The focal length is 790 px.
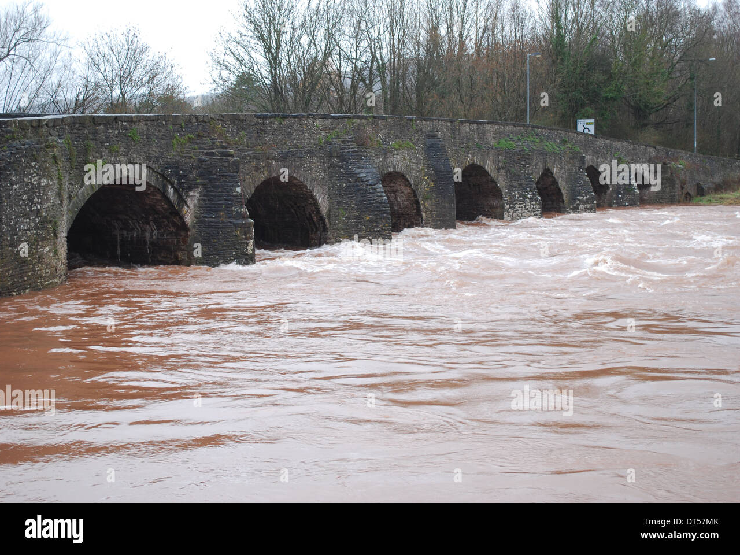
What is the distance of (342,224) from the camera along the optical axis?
1986cm

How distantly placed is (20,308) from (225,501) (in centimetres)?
757

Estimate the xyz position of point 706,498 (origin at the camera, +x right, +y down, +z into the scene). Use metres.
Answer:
(1.95, 1.28, 4.59)

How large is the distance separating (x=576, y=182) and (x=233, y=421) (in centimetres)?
2764

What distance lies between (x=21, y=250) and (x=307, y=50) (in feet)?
68.4

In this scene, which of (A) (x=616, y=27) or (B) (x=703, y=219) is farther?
(A) (x=616, y=27)

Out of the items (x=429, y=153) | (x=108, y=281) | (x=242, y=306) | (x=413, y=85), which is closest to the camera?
(x=242, y=306)

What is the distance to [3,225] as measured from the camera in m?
11.6

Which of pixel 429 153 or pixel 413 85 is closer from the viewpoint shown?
pixel 429 153

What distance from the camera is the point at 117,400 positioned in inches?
266

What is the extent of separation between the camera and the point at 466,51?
3615cm

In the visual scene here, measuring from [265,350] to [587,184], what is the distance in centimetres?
2587

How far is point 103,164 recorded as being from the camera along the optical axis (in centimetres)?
1407

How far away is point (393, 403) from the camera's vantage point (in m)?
6.57

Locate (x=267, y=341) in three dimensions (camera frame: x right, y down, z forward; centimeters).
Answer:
(-117, 74, 909)

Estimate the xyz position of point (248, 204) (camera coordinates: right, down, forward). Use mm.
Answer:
(-3184, -1913, 20741)

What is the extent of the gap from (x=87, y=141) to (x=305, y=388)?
867cm

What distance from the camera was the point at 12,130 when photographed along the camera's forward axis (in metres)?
11.8

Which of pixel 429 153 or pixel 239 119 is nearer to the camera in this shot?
pixel 239 119

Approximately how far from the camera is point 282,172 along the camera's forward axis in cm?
1821

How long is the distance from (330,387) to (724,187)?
4099cm

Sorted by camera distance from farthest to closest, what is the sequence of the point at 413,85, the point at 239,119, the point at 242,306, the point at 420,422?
1. the point at 413,85
2. the point at 239,119
3. the point at 242,306
4. the point at 420,422
